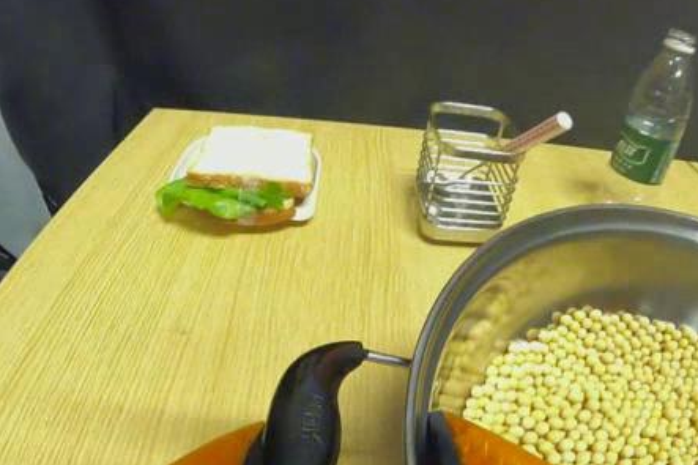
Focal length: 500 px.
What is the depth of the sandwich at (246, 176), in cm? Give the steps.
True span ≈ 10.1 cm
Endpoints: (188, 171), (312, 182)
Span in the image = √((312 − 188)² + (182 − 171)²) = 124 px
Depth = focal length × true span / span in the image = 500 × 10.1 / 124 = 40.7 cm
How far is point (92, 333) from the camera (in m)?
0.28
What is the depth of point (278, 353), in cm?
29.2
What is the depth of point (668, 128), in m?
0.43
